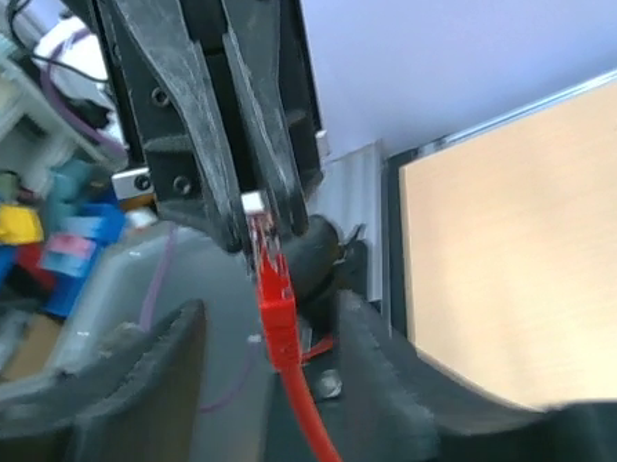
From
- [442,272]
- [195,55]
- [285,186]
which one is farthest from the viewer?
[442,272]

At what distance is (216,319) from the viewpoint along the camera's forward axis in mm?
709

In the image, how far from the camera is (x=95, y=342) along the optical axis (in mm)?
843

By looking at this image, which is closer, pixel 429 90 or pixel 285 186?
pixel 285 186

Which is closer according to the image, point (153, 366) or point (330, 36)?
point (153, 366)

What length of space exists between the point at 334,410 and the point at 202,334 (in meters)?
0.400

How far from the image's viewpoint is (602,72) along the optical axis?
2.167 feet

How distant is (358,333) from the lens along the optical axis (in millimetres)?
112

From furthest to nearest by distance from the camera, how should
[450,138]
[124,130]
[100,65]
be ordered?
[450,138] > [100,65] > [124,130]

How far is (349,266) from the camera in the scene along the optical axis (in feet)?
2.039

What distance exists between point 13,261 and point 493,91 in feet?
5.869

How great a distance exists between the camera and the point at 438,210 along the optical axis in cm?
61.5

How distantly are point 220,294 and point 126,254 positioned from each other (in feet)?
1.121

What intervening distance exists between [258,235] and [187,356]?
0.116ft

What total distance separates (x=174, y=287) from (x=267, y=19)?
0.706 meters

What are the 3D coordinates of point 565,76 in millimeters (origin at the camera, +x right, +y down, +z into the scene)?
(312, -188, 671)

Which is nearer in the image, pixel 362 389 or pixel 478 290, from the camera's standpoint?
pixel 362 389

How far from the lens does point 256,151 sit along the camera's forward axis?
13.5 cm

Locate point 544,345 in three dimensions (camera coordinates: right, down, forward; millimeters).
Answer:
(190, 92, 442)

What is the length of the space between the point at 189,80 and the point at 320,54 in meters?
0.579

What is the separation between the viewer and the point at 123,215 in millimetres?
2142

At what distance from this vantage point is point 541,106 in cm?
66.7

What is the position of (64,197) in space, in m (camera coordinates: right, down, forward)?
(-1.012, -0.137, 2.222)
